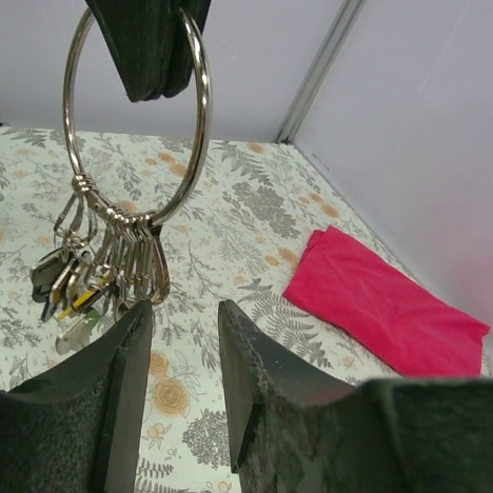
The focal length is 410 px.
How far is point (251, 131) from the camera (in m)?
0.979
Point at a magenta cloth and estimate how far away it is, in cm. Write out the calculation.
Location: (342, 283)
Edge pixels: (302, 257), (480, 373)
Apparent size = √((480 - 302)² + (373 - 257)²) = 212 px
Physical size ≈ 29.4 cm
Depth = focal length · physical size / apparent size = 410 · 29.4 / 212 = 56.9 cm
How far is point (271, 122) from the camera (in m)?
0.982
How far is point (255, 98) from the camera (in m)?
0.912
